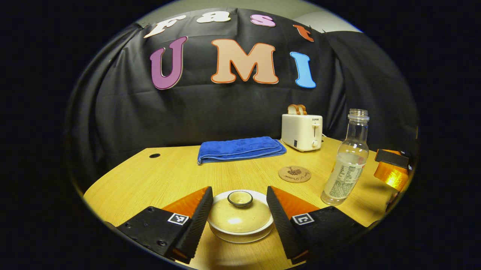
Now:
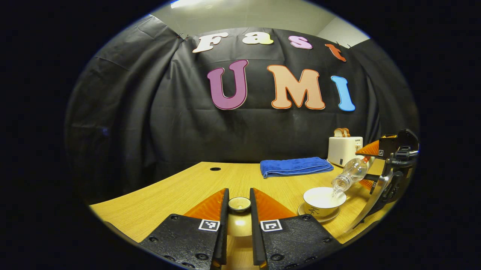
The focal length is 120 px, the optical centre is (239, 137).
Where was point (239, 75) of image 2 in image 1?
[176, 51]
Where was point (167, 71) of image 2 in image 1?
[115, 60]
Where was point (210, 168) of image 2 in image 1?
[150, 156]
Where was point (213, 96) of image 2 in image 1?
[153, 77]
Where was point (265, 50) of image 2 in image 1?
[217, 27]
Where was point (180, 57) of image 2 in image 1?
[131, 44]
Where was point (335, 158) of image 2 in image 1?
[289, 139]
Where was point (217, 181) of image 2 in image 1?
[149, 171]
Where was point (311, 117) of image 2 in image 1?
[260, 92]
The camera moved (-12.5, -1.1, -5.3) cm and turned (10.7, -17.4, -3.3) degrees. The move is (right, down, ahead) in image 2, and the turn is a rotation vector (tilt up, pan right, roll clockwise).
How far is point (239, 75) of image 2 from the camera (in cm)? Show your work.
Same point in image 1: (176, 51)
Lens distortion: too large to triangulate
Depth by eye ~ 54.3 cm
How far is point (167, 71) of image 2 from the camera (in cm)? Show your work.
Same point in image 1: (115, 60)
Lens distortion: too large to triangulate
Depth by eye ~ 55.2 cm
